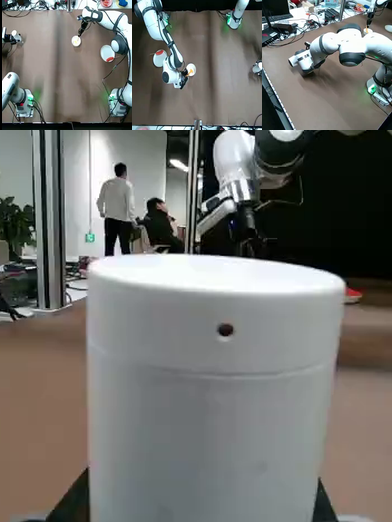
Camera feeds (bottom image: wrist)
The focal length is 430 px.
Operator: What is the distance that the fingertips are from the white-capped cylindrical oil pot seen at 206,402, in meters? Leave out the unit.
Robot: 0.082
